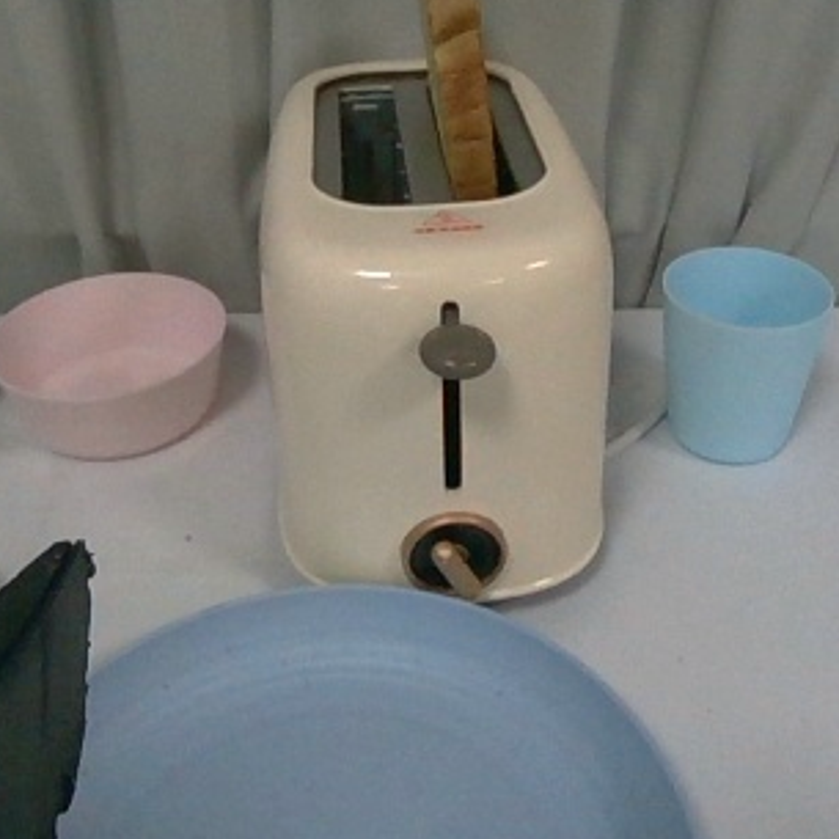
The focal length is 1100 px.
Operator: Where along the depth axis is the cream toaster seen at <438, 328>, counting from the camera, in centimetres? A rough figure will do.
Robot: 35 cm
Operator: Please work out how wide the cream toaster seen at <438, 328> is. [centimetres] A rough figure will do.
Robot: 12 cm
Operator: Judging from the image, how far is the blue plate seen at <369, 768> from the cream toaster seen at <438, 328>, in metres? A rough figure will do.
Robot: 0.15 m
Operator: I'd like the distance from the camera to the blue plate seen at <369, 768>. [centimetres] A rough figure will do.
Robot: 37 cm
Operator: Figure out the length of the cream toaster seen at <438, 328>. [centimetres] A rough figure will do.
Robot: 18 cm
